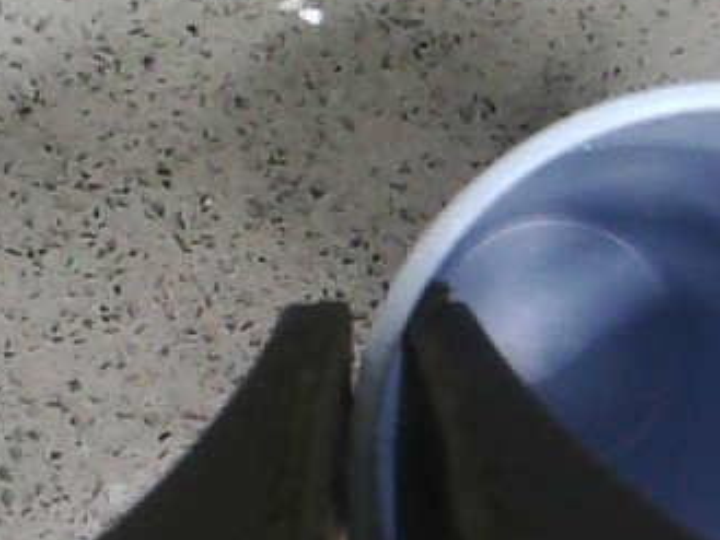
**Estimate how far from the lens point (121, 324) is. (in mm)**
Its depth is about 208mm.

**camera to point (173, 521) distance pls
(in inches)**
It's about 3.1in away.

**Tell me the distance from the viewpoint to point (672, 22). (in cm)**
It's 21.0cm away.

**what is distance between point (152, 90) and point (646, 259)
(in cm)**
~9.7cm

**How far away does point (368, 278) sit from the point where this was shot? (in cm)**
Depth: 21.0cm.

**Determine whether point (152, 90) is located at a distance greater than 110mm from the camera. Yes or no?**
Yes

